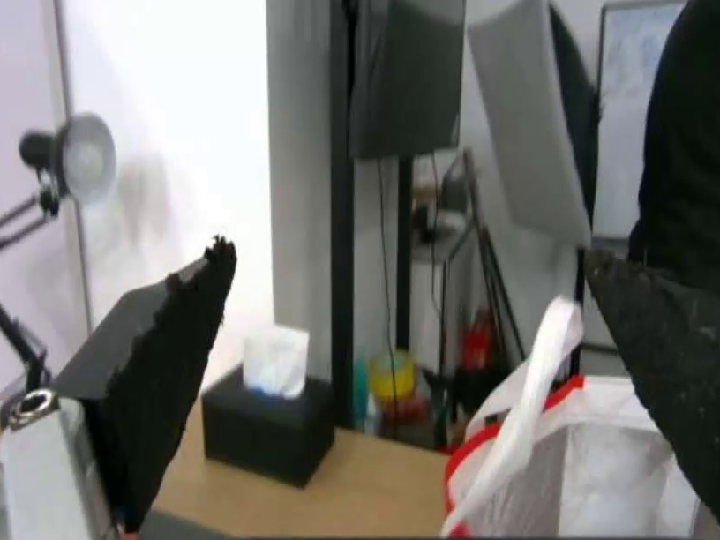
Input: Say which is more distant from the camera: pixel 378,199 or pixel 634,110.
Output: Pixel 634,110
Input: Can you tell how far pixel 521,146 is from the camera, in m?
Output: 1.77m
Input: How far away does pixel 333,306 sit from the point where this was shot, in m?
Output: 0.97m
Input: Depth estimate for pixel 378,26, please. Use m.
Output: 0.82m
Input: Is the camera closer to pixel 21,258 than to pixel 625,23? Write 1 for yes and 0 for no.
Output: 1
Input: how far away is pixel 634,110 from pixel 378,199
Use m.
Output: 2.05m
